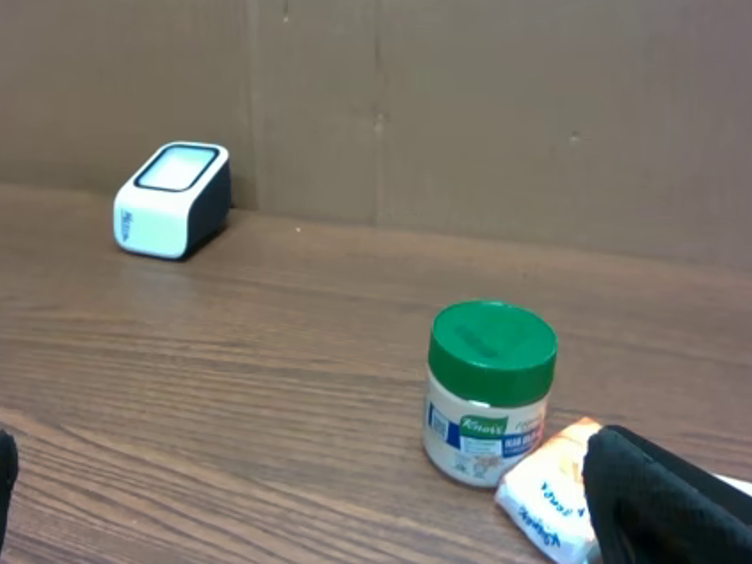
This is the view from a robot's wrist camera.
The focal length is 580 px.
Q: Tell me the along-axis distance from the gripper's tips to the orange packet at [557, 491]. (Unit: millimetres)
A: 134 mm
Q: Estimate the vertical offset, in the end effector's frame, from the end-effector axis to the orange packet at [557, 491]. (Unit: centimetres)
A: 15.7 cm down
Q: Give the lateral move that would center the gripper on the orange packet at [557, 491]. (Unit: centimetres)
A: 12.0 cm right
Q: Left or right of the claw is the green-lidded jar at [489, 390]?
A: Right
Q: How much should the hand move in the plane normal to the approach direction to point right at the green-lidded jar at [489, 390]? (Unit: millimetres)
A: 88 mm right, 116 mm down
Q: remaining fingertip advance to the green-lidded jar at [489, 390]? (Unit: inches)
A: 6.3 in
